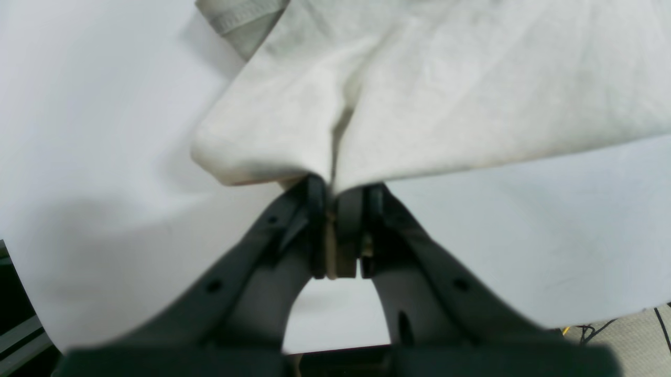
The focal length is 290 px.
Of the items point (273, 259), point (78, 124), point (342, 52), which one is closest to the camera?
point (273, 259)

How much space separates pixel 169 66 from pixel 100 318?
0.723 ft

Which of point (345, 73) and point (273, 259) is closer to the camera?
point (273, 259)

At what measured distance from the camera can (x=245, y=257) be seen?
7.0 centimetres

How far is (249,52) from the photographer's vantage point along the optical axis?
0.461 feet

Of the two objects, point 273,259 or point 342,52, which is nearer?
point 273,259

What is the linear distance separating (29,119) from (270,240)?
25.3cm

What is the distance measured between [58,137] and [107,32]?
8.9cm

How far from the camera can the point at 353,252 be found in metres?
0.099

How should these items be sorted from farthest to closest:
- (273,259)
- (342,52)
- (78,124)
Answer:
(78,124) → (342,52) → (273,259)

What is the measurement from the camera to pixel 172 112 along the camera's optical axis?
0.172m

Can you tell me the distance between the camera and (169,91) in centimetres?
16.9

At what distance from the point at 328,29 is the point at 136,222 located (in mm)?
184

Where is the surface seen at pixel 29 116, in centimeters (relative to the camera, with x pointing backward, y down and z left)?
(-20.3, -5.5, 22.7)

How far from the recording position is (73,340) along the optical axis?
25.7 cm

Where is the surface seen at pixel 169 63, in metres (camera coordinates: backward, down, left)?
(-0.164, -0.075, 0.100)

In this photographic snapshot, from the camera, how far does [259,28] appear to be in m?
0.136

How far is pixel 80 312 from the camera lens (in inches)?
9.59

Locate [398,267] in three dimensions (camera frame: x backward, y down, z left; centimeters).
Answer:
(-8.0, 2.1, -1.6)

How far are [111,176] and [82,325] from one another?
156 mm

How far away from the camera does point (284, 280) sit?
8.3 centimetres

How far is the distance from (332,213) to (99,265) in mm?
229

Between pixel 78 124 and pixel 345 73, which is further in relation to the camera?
pixel 78 124
